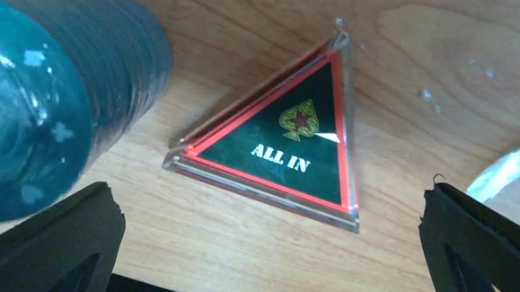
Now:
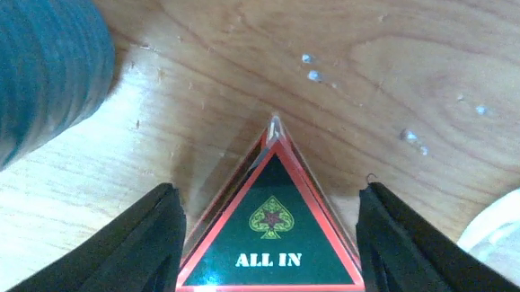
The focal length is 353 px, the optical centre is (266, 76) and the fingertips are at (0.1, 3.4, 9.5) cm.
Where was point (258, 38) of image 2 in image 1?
[299, 2]
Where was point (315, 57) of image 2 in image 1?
[347, 20]
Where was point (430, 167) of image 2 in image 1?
[443, 124]
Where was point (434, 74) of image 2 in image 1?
[449, 39]
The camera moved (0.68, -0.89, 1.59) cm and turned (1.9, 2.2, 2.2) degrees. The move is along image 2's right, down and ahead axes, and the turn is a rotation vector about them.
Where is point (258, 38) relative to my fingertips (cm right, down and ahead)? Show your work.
In image 1: (299, 2)
Lens distortion: small
With the camera's turn undone = (299, 2) rotated by (-1.9, -2.2, -2.2) degrees = (283, 13)
Disparity in x = 283 - 258 = 25 px
Pixels from centre = 283 - 266 = 17 px
Depth = (focal length * move right - pixels from centre * move ahead) / disparity = (353 * 0.68 - 17 * 1.59) / 25 = (240.04 - 27.03) / 25 = 213.01 / 25 = 8.5 cm
Right of the camera = (x - centre x) * depth / focal length = (258 - 266) * 8.5 / 353 = -0.2 cm
Down from the camera = (y - centre y) * depth / focal length = (38 - 76) * 8.5 / 353 = -0.9 cm
From the fingertips = (right, down, depth) - fingertips = (-0.2, -0.9, 8.5) - (0.1, 3.4, 9.5) = (-0.3, -4.3, -1.0) cm
Between the fingers? no
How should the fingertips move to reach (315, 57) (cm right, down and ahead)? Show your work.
In image 1: (347, 20)
Lens distortion: small
With the camera's turn undone = (347, 20) rotated by (-1.9, -2.2, -2.2) degrees = (331, 30)
Disparity in y = 30 - 57 = -27 px
Pixels from centre = 30 - 76 = -46 px
Depth = (focal length * move down - pixels from centre * move ahead) / disparity = (353 * (-0.89) - (-46) * 1.59) / (-27) = (-314.17 - (-73.14)) / (-27) = -241.03 / (-27) = 8.9 cm
Right of the camera = (x - centre x) * depth / focal length = (315 - 266) * 8.9 / 353 = 1.2 cm
Down from the camera = (y - centre y) * depth / focal length = (57 - 76) * 8.9 / 353 = -0.5 cm
From the fingertips = (right, down, depth) - fingertips = (1.2, -0.5, 8.9) - (0.1, 3.4, 9.5) = (1.1, -3.9, -0.6) cm
Between the fingers? no
